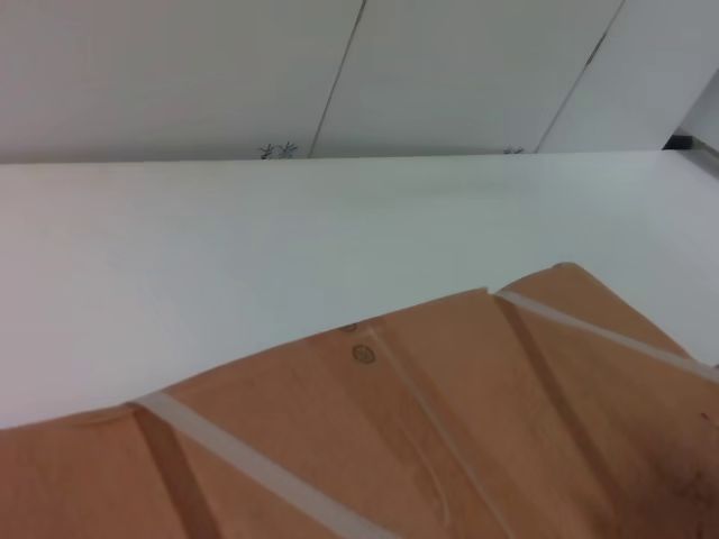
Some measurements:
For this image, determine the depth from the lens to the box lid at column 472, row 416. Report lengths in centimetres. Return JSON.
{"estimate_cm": 42.9}
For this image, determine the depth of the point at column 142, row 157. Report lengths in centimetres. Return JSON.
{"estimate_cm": 62.6}
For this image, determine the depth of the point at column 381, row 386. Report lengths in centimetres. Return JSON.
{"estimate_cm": 42.2}
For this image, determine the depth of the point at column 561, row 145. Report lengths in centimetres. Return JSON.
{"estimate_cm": 98.2}
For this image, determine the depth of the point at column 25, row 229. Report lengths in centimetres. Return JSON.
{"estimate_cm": 48.9}
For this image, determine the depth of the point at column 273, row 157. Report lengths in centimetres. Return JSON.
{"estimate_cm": 71.1}
